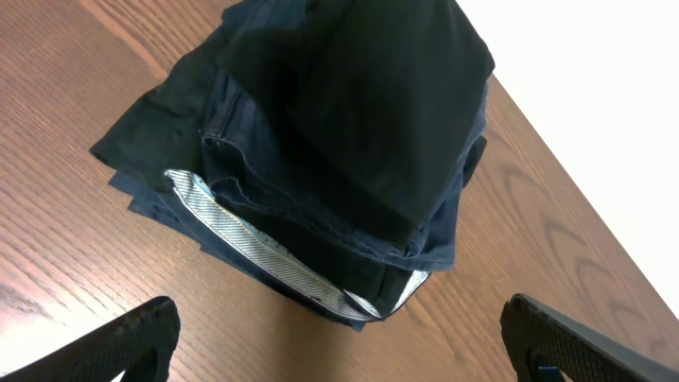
Input: Range to the surface at 64,189, in metres? Answer in JSON.
Output: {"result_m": 0.271}
Input: Check whether the surface at 46,49 lies at a greater depth than the surface at 497,41. Answer in JSON.
Output: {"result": false}
Input: Which is nearer to us in this shot, the surface at 25,191 or the surface at 444,310? Answer in JSON.
Output: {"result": "surface at 25,191"}
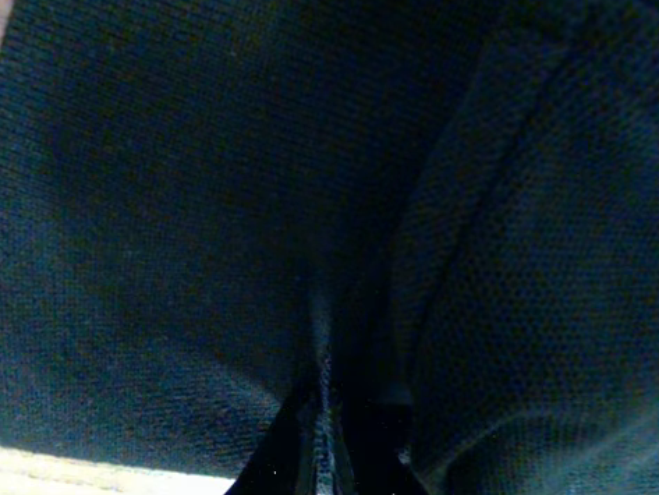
Input: Range to the surface at 407,201, in metres? Answer in JSON.
Output: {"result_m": 0.077}
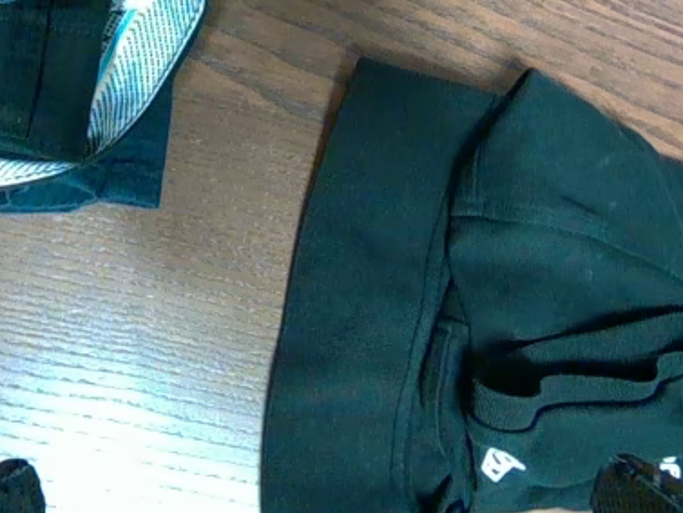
Input: Range to the surface at 390,247, in metres? Answer in JSON.
Output: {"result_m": 0.262}
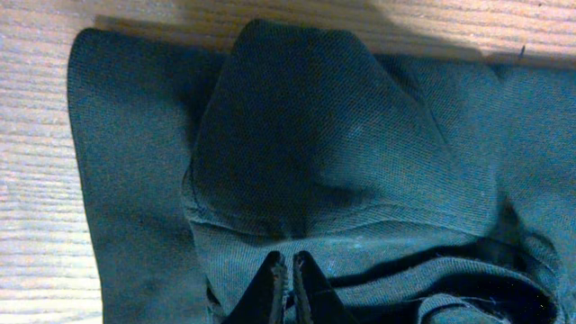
Input: Range to the surface at 279,266, in metres? Answer in JSON.
Output: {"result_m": 0.082}
